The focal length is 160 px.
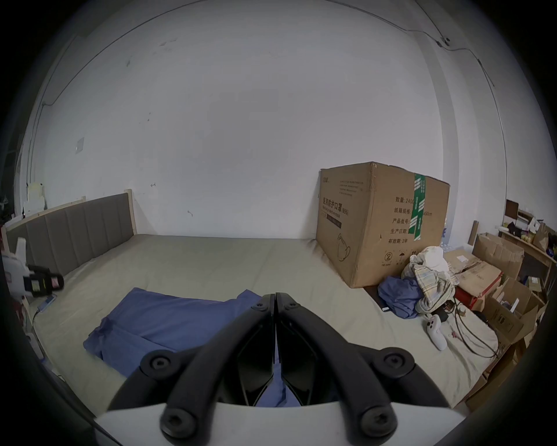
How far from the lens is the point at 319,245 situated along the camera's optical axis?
105.6 cm

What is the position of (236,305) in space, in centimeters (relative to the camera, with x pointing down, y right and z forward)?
(25.3, -12.9, 45.9)

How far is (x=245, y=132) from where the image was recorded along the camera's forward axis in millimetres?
987

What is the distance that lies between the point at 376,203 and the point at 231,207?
90.0 cm

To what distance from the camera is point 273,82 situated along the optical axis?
892 mm

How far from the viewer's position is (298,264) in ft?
2.634

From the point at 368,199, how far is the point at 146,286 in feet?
3.044

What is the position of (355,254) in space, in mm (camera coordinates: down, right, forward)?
(123, 305, 606)

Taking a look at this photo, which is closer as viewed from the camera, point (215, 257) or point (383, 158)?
point (215, 257)

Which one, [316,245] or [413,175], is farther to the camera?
[316,245]

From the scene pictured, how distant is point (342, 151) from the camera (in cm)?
105.0

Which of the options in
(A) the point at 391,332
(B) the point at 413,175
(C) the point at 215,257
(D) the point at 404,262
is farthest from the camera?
(C) the point at 215,257

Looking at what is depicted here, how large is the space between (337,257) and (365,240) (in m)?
0.241

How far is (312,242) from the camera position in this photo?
3.645 feet

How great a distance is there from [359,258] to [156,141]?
1515mm

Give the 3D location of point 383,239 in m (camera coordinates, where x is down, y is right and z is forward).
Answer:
(0.060, 0.406, 0.552)

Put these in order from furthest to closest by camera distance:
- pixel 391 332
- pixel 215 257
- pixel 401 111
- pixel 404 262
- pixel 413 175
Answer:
pixel 401 111 → pixel 215 257 → pixel 404 262 → pixel 413 175 → pixel 391 332

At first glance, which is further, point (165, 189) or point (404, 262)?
point (165, 189)

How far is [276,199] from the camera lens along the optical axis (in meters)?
1.119

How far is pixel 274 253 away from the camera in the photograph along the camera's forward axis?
0.922 meters

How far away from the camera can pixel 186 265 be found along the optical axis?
2.344 feet

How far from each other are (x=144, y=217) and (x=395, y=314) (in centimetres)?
170.0

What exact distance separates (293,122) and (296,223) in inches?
27.93
